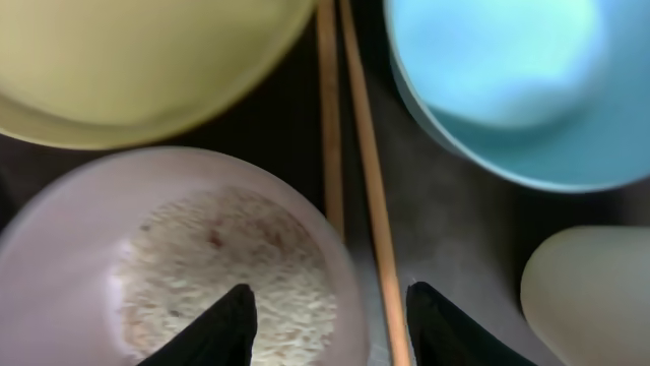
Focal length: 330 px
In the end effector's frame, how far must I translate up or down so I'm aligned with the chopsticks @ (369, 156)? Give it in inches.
0.8in up
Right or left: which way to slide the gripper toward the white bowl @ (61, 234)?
Left
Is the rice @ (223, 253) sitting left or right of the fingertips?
Left
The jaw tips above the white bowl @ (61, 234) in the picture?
No
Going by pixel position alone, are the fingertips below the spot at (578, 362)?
No
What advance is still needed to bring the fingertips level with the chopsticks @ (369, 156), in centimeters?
6.2cm
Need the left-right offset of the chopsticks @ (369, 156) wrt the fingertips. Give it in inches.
0.7in to the right
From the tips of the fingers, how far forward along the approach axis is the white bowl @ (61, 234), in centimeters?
3.2cm
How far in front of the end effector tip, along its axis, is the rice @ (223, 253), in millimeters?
37mm
